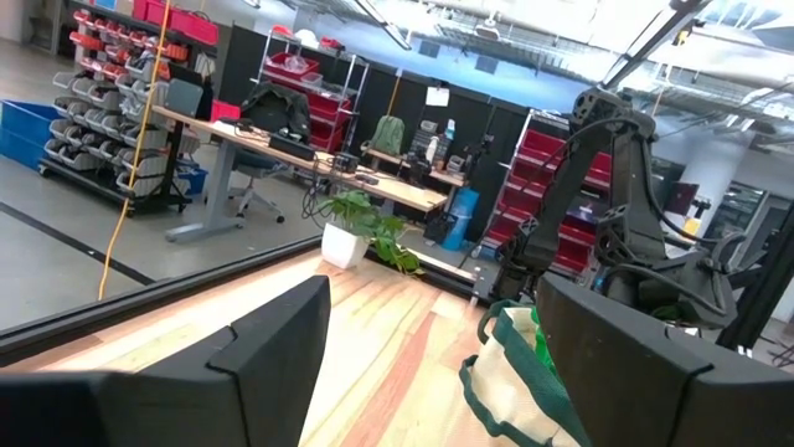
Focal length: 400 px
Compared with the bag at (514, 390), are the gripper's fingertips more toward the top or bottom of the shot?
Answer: top
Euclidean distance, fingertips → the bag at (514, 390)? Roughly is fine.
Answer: 19 cm
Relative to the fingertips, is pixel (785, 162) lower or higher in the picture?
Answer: higher
